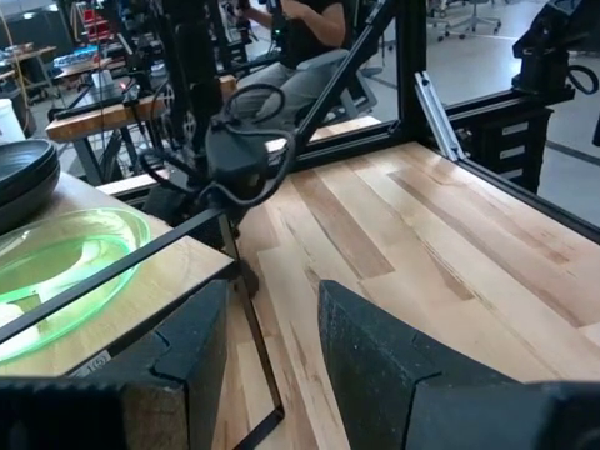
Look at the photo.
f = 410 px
How much more forward travel do the fingers need to be level with the translucent bright green plate at (x=51, y=254)?
Approximately 16.8 cm
Is the translucent bright green plate at (x=51, y=254) to the gripper's left or to its right?
Left
